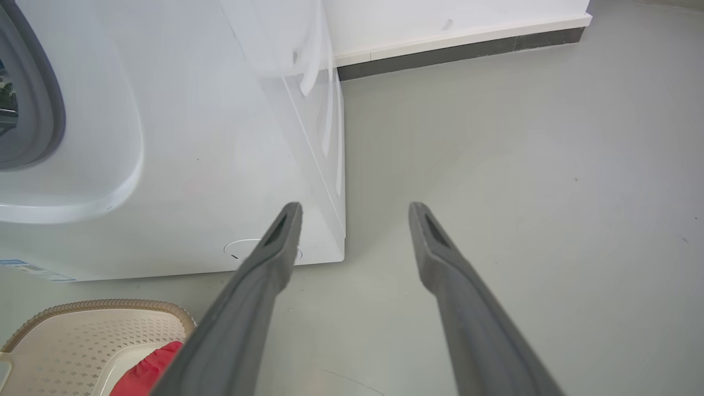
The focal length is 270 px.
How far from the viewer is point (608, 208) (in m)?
0.454

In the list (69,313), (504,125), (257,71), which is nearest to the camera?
(257,71)

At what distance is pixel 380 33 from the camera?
28.47 inches

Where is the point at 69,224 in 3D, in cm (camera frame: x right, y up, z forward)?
(-35.3, -3.8, 32.7)

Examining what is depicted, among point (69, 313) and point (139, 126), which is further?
point (69, 313)

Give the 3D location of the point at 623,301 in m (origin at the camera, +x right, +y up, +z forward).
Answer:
(0.393, -0.155, 0.369)

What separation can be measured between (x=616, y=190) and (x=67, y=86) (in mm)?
757

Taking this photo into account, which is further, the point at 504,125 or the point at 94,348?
the point at 504,125

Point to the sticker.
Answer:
(39,271)

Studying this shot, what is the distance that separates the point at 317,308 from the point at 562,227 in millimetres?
435

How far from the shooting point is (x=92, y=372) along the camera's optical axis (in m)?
0.407

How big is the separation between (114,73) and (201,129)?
0.226 feet

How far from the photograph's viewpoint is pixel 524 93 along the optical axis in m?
0.654

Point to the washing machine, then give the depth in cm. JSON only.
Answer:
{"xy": [220, 165], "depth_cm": 25.0}

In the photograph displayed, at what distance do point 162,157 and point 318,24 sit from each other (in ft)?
1.366

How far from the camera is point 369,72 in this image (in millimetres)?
810

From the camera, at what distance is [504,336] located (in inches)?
2.44

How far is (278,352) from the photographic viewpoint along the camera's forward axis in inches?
16.24

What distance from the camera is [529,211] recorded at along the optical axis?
0.478 metres
